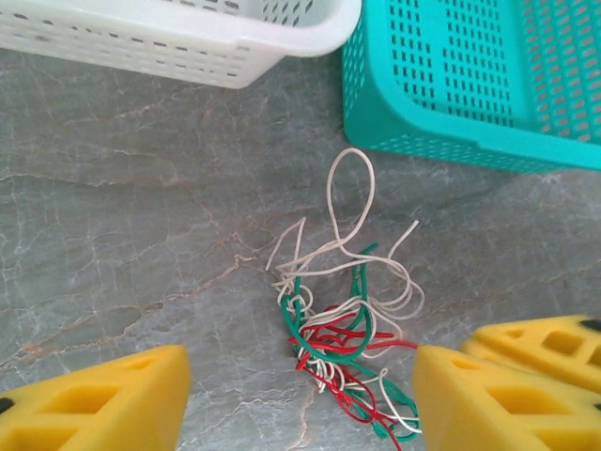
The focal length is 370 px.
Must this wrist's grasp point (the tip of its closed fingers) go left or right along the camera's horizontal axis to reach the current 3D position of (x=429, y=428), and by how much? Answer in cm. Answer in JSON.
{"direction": "right", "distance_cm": 3.0}

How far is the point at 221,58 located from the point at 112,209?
0.111 metres

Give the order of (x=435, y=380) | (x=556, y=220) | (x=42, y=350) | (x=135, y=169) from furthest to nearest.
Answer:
(x=556, y=220) → (x=135, y=169) → (x=42, y=350) → (x=435, y=380)

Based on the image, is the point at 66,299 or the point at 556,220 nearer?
the point at 66,299

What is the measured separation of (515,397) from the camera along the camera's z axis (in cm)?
7.2

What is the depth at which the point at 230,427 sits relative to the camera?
223 mm

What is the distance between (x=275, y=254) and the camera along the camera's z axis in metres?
0.253

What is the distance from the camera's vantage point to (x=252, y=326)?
0.239 metres

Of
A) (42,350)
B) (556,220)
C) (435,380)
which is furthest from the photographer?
(556,220)

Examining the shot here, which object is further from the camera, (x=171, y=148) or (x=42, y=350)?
(x=171, y=148)

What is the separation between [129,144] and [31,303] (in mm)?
109

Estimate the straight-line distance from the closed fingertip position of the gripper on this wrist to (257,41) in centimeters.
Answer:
13.5

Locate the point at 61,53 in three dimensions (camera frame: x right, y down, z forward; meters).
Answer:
(-0.139, -0.103, 0.217)

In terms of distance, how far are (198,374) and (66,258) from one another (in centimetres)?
10.3

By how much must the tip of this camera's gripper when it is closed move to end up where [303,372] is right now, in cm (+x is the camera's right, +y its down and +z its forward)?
(0.4, 6.2, 15.0)

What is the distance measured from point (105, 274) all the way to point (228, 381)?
9.9 centimetres

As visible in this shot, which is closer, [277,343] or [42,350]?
[42,350]

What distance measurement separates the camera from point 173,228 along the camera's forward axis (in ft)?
0.772

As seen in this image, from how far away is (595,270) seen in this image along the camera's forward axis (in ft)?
1.146

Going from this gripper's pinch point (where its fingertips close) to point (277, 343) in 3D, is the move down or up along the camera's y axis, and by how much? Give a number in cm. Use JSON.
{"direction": "down", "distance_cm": 4.2}

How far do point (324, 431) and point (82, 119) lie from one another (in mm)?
253

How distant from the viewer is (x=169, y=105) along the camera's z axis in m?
0.251

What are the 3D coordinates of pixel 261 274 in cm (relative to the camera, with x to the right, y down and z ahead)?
(-2.3, 3.2, 24.7)

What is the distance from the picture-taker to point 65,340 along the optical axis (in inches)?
8.07

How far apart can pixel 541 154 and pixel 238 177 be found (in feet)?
0.605

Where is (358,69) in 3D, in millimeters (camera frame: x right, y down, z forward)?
(41, -103, 242)

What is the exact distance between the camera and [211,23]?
0.155m
